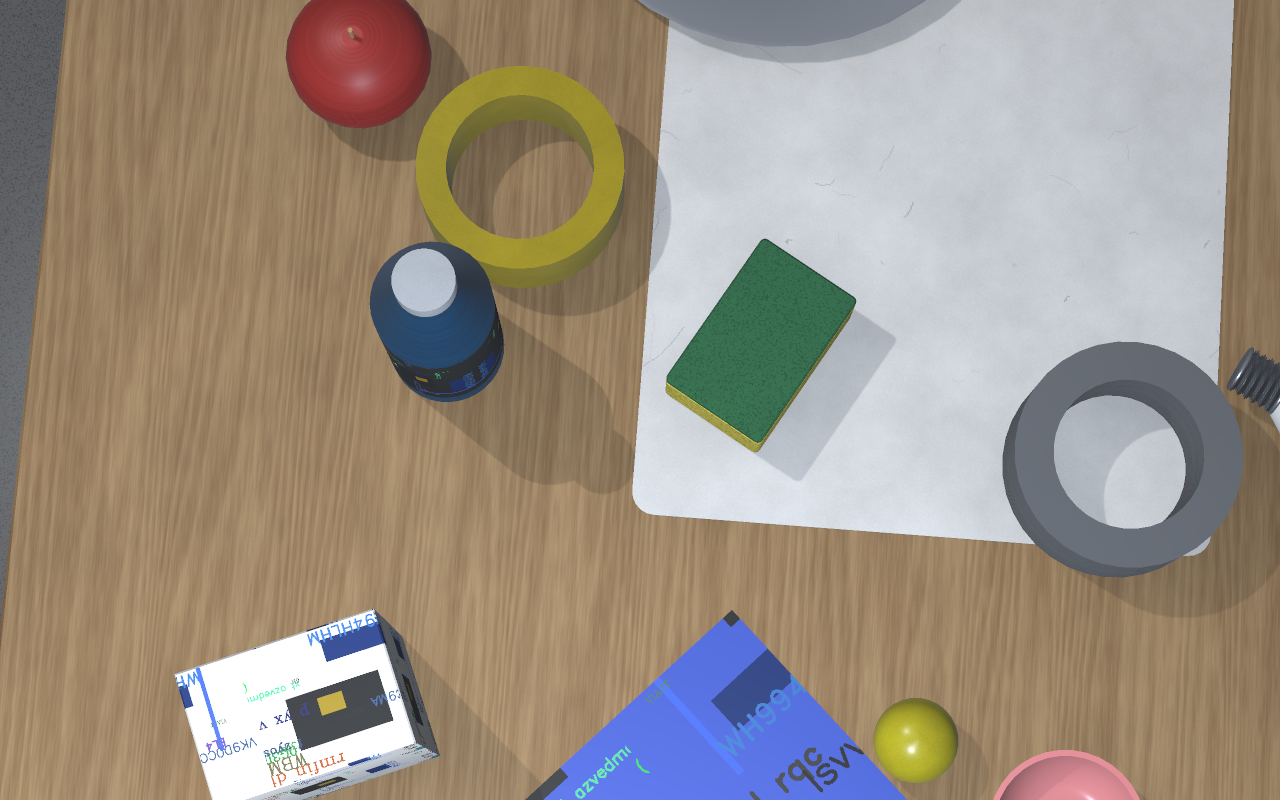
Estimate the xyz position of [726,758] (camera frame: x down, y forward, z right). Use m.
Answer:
(0.182, 1.396, 0.044)

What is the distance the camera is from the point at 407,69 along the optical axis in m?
1.407

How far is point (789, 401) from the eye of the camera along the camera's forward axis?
1.403 m

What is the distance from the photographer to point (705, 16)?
1.454 m

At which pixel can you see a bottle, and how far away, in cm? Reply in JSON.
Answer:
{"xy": [438, 321], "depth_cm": 129.8}

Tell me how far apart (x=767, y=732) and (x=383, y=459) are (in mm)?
244

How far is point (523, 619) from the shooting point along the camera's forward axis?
1417mm

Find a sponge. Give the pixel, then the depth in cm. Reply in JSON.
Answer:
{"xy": [759, 345], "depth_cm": 139.9}

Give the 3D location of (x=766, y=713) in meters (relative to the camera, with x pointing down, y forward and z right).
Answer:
(0.160, 1.399, 0.064)

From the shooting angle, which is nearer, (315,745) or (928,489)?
(315,745)

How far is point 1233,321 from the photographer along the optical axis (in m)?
1.444

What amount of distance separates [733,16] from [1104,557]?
1.135 feet

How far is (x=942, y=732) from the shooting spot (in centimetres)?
136.9

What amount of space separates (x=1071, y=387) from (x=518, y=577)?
300 mm

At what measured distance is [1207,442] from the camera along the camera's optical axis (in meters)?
1.384

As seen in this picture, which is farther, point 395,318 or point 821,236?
point 821,236

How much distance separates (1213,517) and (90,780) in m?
0.585

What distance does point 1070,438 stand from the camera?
4.700 ft
